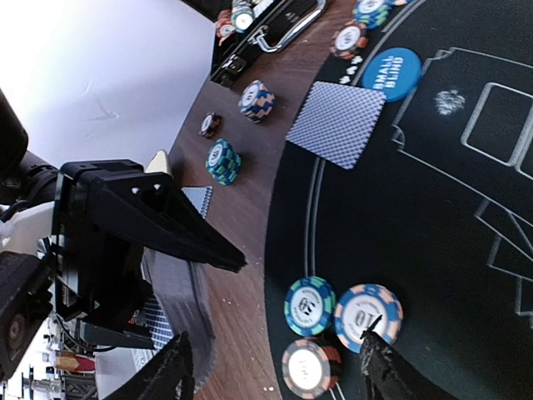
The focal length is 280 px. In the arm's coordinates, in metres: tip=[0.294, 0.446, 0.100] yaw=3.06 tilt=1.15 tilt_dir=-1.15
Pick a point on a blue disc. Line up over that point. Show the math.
Blue disc: pixel (393, 72)
Going straight down, the gripper lands at: (379, 338)
Error right in the picture: about 0.057 m
Error up in the picture: about 0.166 m
Picture right, in the arm's axes = (cos(yaw), sin(yaw)) = (cos(3.06), sin(3.06)) = (-0.997, 0.082)
Picture up, in the arm's axes = (-sin(yaw), cos(yaw)) = (-0.082, -0.997)
Move = error right * picture right + error up * picture up = 0.057 * (-0.997, 0.082) + 0.166 * (-0.082, -0.997) = (-0.070, -0.161) m
Goal = tip + move = (0.294, 0.446) + (-0.070, -0.161) = (0.224, 0.285) m
Distance to move = sqrt((-0.070)^2 + (-0.161)^2) = 0.176 m
Already lined up (within 0.02 m)? 0.176 >= 0.02, so no
